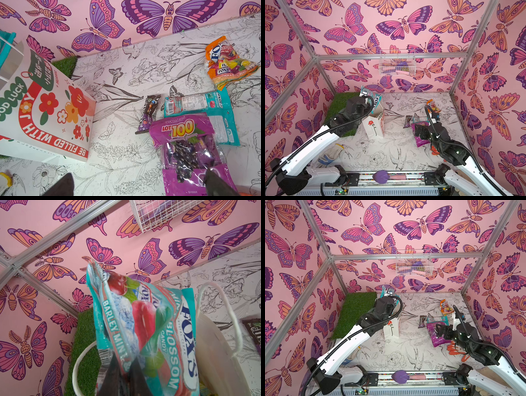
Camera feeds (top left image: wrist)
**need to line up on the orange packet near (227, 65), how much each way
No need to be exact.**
23 cm right, 2 cm up

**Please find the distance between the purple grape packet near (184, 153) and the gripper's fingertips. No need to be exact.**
About 19 cm

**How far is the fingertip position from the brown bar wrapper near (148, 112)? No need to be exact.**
About 29 cm

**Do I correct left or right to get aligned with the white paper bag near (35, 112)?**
Left

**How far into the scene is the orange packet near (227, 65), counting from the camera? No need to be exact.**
About 35 cm

